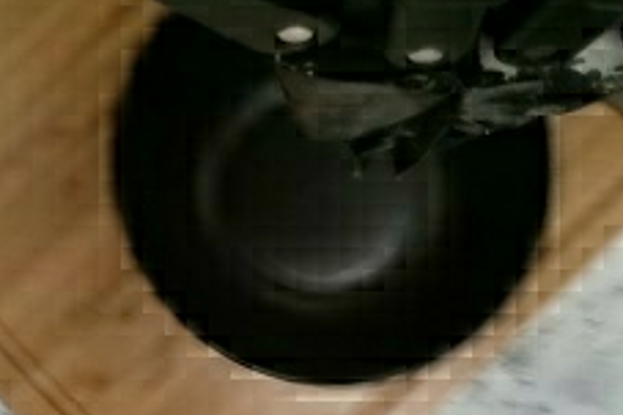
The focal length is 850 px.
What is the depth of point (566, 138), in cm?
38.9
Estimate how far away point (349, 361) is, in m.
0.33
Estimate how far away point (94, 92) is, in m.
0.39
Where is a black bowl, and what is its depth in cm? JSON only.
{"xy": [333, 273], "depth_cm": 37.9}
